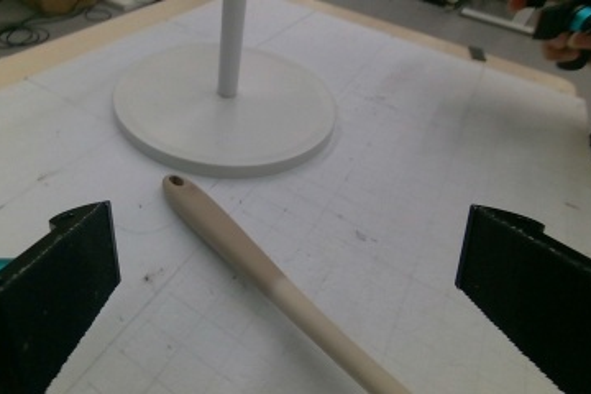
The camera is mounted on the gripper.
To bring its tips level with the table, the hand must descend 0.11 m.
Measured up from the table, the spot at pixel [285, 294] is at 0.02 m.
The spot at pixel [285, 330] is 0.00 m above the table.
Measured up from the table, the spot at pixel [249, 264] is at 0.02 m.
